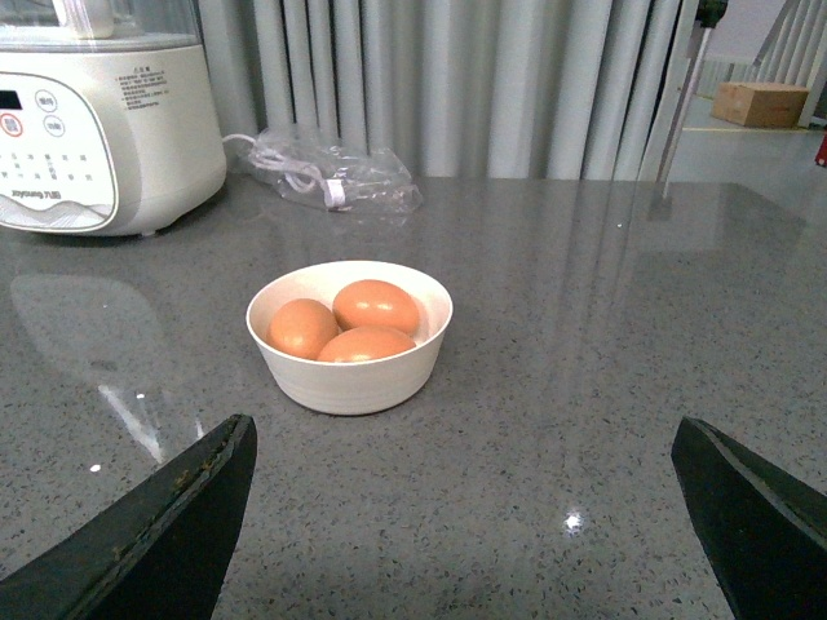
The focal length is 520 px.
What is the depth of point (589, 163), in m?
0.706
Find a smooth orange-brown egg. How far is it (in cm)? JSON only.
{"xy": [366, 302], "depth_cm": 32.2}
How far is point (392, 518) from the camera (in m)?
0.230
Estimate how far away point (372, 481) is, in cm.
24.9
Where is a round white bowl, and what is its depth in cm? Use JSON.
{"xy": [357, 388], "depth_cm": 26.5}
